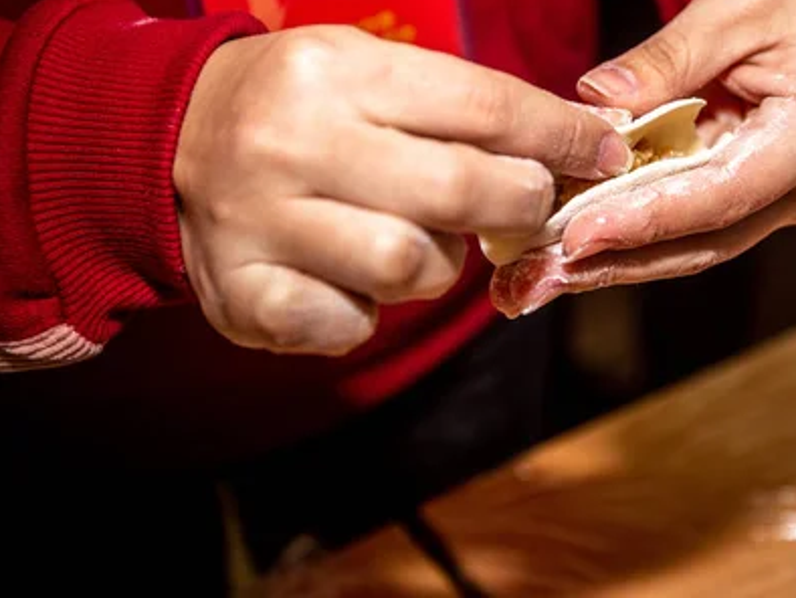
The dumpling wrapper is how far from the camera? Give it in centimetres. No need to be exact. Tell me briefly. The dumpling wrapper sits about 52 centimetres away.
